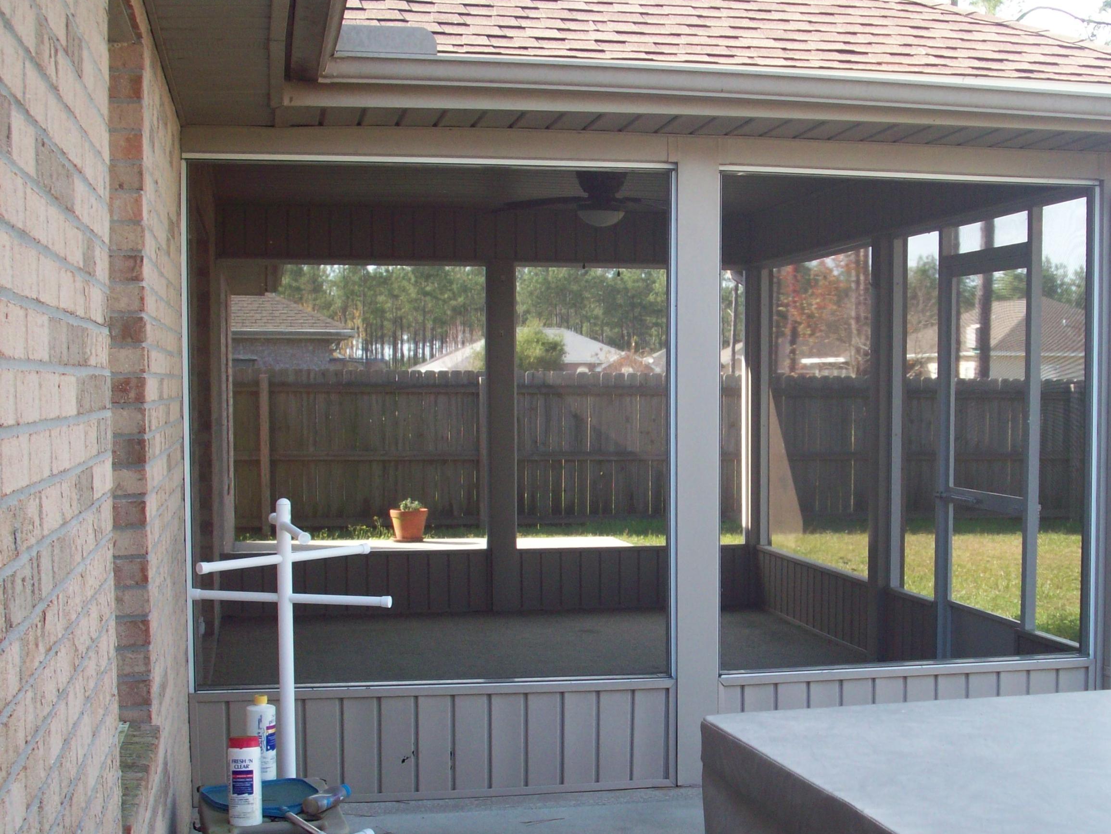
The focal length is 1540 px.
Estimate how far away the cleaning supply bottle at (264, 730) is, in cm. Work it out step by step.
Edge pixels: (261, 694), (262, 779)
Physical size ≈ 23.7 cm
Size in the image = √((262 - 261)² + (779 - 694)²) = 85 px
Depth = focal length · physical size / size in the image = 1540 · 23.7 / 85 = 429.4 cm
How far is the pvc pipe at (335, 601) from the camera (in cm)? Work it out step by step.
Edge pixels: (290, 600), (392, 602)
Physical size ≈ 31.8 cm
Size in the image = √((392 - 290)² + (602 - 600)²) = 102 px
Depth = focal length · physical size / size in the image = 1540 · 31.8 / 102 = 480.1 cm
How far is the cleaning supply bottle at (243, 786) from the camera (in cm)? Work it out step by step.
Edge pixels: (243, 735), (245, 825)
Physical size ≈ 24.2 cm
Size in the image = √((245 - 243)² + (825 - 735)²) = 90 px
Depth = focal length · physical size / size in the image = 1540 · 24.2 / 90 = 414.1 cm
